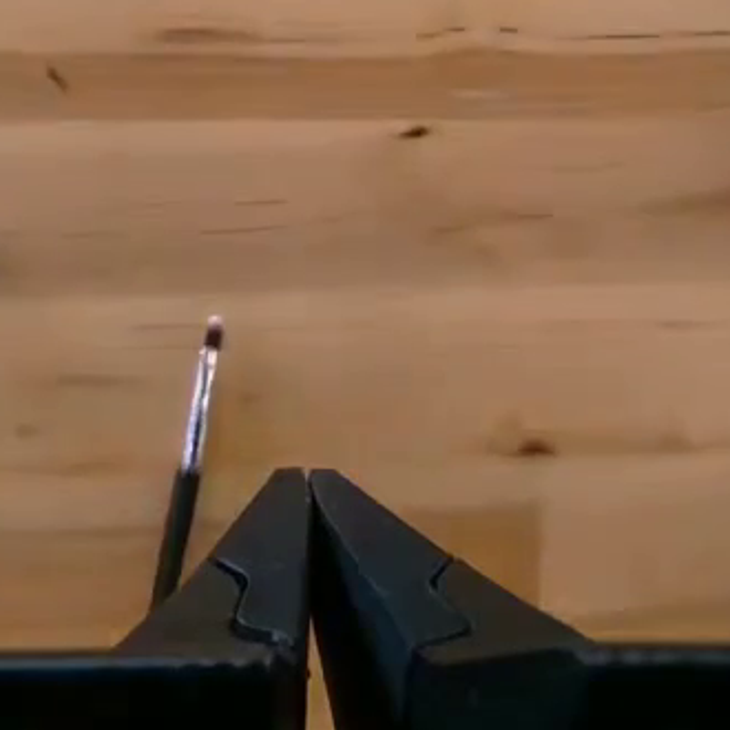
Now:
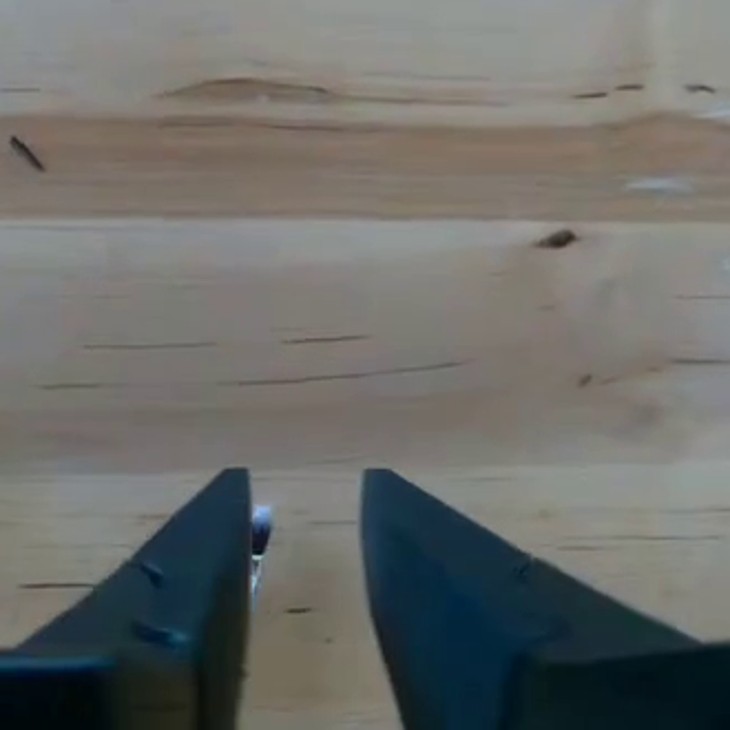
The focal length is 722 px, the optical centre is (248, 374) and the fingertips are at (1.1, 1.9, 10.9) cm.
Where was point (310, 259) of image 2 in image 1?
[247, 148]
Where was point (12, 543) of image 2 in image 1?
[49, 344]
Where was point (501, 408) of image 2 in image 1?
[382, 250]
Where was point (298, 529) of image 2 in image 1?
[245, 339]
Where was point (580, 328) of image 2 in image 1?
[433, 194]
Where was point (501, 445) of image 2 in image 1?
[384, 277]
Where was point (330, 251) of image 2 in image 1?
[260, 142]
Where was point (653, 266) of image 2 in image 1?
[480, 150]
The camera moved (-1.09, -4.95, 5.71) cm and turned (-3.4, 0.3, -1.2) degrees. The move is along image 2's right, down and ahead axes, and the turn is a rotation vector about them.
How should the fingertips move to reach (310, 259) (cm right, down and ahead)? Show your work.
Match in image 1: (247, 148)
Lens distortion: small
With the camera's turn undone = (247, 148) rotated by (3.4, -0.3, 1.2) degrees = (248, 100)
Shift in y = 100 - 259 = -159 px
Pixels from centre = 100 - 374 = -274 px
Depth = (focal length · move down - pixels from centre · move ahead) / shift = (722 · (-4.95) - (-274) · 5.71) / (-159) = (-3573.9 - (-1564.54)) / (-159) = -2009.36 / (-159) = 12.6 cm
Right of the camera = (x - centre x) · depth / focal length = (310 - 248) · 12.6 / 722 = 1.1 cm
Down from the camera = (y - centre y) · depth / focal length = (259 - 374) · 12.6 / 722 = -2.0 cm
Offset = (right, down, depth) - fingertips = (1.1, -2.0, 12.6) - (1.1, 1.9, 10.9) = (0.0, -3.9, 1.7) cm
Is that point where the fingertips would close? no
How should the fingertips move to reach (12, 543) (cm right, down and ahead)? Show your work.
Match in image 1: (49, 344)
Lens distortion: small
With the camera's turn undone = (49, 344) rotated by (3.4, -0.3, 1.2) degrees = (45, 297)
Shift in y = 297 - 543 = -246 px
Pixels from centre = 297 - 374 = -77 px
Depth = (focal length · move down - pixels from centre · move ahead) / shift = (722 · (-4.95) - (-77) · 5.71) / (-246) = (-3573.9 - (-439.67)) / (-246) = -3134.23 / (-246) = 12.7 cm
Right of the camera = (x - centre x) · depth / focal length = (12 - 248) · 12.7 / 722 = -4.2 cm
Down from the camera = (y - centre y) · depth / focal length = (543 - 374) · 12.7 / 722 = 3.0 cm
Offset = (right, down, depth) - fingertips = (-4.2, 3.0, 12.7) - (1.1, 1.9, 10.9) = (-5.3, 1.1, 1.8) cm
Is that point where the fingertips would close? no
